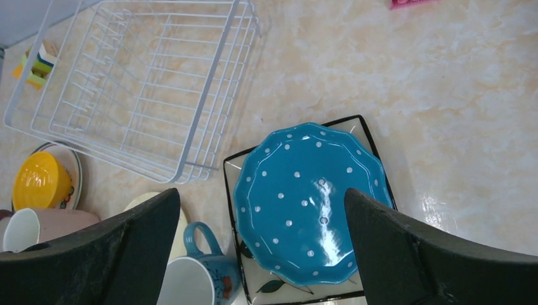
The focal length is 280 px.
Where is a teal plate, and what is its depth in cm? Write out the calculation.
Pixel: (311, 161)
Opposite edges: (269, 270), (348, 133)
Apparent size = √((348 − 269)² + (270 − 133)²) = 158 px
Actual size ≈ 19.6 cm
Distance = focal length × actual size ÷ apparent size = 280 × 19.6 ÷ 158 = 34.7 cm
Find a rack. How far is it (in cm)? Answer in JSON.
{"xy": [135, 101], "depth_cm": 53.6}
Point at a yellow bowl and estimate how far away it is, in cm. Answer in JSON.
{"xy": [42, 187], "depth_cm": 51.2}
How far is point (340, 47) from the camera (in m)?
0.408
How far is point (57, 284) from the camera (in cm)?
6.0
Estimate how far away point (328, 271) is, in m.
0.325
